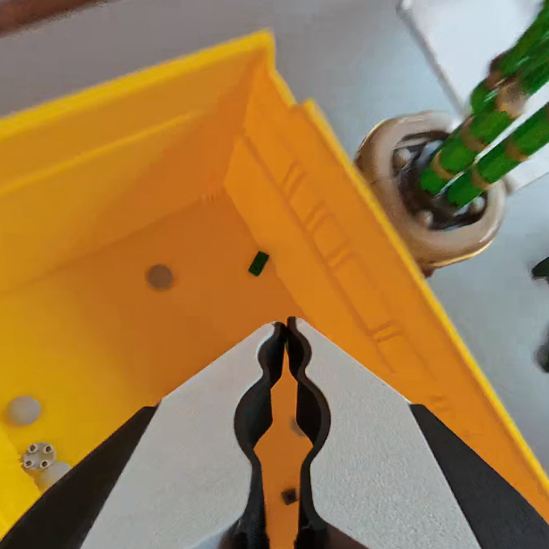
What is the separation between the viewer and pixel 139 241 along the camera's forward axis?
0.28 meters

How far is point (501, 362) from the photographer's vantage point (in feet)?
1.02

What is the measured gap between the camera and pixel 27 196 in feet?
0.67

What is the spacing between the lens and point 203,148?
0.25 meters

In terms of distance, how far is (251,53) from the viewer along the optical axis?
0.22 meters

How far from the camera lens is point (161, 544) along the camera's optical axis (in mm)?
60

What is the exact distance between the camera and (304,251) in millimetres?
256

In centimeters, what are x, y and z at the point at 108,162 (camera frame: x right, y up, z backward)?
(-7.6, 4.7, -21.8)

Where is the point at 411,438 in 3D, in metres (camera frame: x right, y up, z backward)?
(0.027, -0.033, -0.081)

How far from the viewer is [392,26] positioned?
0.39 meters

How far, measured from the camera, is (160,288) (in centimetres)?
26.7

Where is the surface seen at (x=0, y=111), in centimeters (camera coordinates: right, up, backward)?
(-16.0, 8.9, -28.7)
